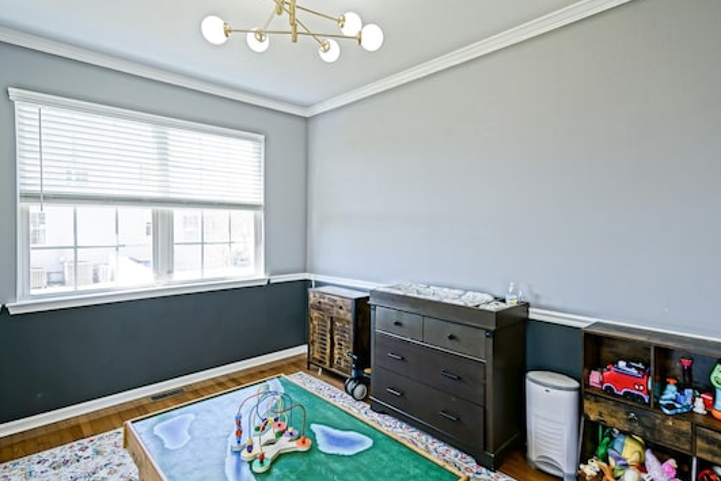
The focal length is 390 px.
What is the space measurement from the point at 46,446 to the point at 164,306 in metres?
1.16

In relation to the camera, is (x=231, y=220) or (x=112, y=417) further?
(x=231, y=220)

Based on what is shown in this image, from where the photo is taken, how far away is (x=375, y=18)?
7.95 ft

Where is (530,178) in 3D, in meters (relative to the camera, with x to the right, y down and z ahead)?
(1.12, -0.41, 2.53)

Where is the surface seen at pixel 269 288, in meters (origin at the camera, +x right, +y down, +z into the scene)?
(-0.93, 0.50, 4.06)

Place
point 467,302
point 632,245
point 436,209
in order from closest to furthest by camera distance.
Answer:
point 632,245 → point 467,302 → point 436,209

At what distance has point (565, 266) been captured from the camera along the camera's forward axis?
2362 millimetres

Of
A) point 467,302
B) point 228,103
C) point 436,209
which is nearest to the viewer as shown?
point 467,302

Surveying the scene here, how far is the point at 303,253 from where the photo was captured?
173 inches

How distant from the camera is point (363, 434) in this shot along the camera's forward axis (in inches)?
74.5

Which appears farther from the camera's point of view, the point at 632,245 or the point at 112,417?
the point at 112,417

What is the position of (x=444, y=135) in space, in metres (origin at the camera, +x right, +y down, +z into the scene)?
(0.66, -0.82, 3.03)

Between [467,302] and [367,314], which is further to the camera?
[367,314]

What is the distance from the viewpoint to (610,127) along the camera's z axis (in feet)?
7.10

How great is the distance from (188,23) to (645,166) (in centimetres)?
285

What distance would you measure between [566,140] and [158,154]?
124 inches

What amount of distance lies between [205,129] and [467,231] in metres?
2.49

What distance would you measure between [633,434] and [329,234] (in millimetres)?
2995

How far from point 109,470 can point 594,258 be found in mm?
3072

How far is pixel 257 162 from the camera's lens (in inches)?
157

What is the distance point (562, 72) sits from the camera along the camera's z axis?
235 cm

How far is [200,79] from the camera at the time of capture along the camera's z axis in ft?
11.5

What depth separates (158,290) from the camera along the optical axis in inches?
131
